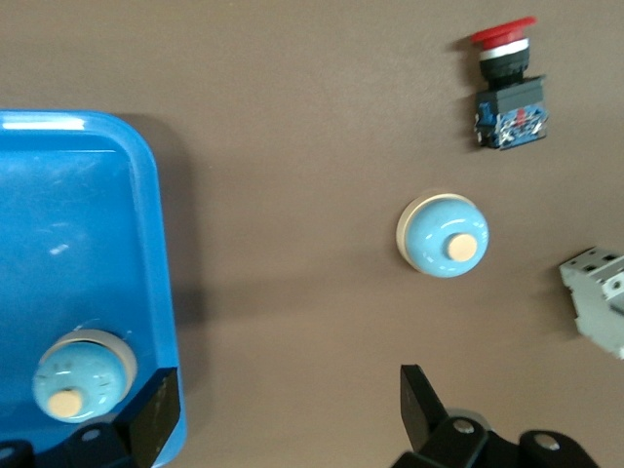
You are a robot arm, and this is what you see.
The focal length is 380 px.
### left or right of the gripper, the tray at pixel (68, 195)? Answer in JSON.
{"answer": "left"}

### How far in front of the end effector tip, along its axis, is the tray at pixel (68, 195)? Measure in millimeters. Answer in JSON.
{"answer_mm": 102}

